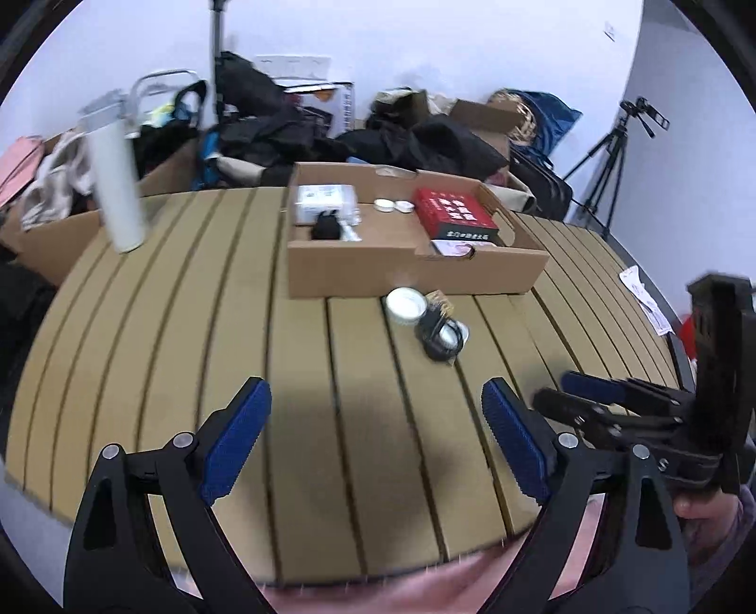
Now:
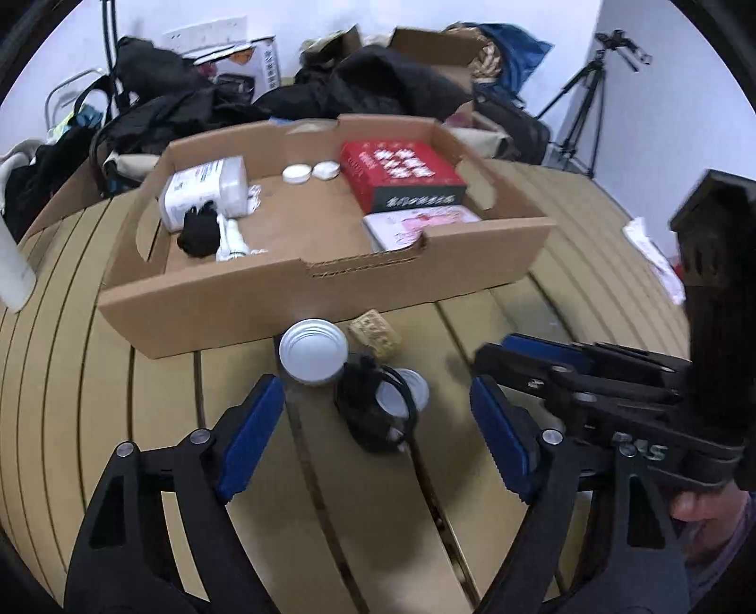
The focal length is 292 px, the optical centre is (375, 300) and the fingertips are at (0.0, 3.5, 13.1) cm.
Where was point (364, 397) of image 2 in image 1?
[434, 329]
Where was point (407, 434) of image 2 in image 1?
[454, 355]
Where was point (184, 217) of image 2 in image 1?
[317, 216]
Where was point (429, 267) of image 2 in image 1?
[474, 269]
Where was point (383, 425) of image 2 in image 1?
[442, 347]
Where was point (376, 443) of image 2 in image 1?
[437, 356]
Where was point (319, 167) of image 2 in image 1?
[399, 203]
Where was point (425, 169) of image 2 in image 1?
[471, 215]
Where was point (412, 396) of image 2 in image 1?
[461, 334]
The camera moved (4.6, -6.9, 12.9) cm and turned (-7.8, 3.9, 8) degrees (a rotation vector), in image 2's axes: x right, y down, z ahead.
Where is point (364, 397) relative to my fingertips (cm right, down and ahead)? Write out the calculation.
In image 1: (434, 329)
Lens distortion: small
Corrected for the turn = (434, 329) rotated by (7.8, -3.9, -8) degrees = (414, 282)
Shift in y = 282 - 397 = -115 px
Pixels from centre = 282 - 300 = -18 px
Depth = (focal length · move down - pixels from centre · move ahead) / shift = (292 · (-6.9) - (-18) · 12.9) / (-115) = (-2014.8 - (-232.2)) / (-115) = -1782.6 / (-115) = 15.5 cm
Right of the camera ≈ -0.6 cm
Down from the camera ≈ 5.3 cm
From the fingertips = (right, down, depth) - fingertips = (-0.6, 5.3, 15.5) - (0.0, 3.5, 13.1) = (-0.6, 1.8, 2.4) cm
Between the fingers? no
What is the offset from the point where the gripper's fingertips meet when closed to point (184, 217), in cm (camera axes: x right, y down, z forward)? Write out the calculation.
In image 1: (317, 216)
Lens distortion: too large to triangulate
Depth by eye ≈ 19.6 cm
Right of the camera ≈ -15.8 cm
Down from the camera ≈ -6.9 cm
From the fingertips = (right, down, depth) - fingertips = (-15.8, -6.9, 19.6) - (0.0, 3.5, 13.1) = (-15.8, -10.4, 6.5) cm
Between the fingers? no
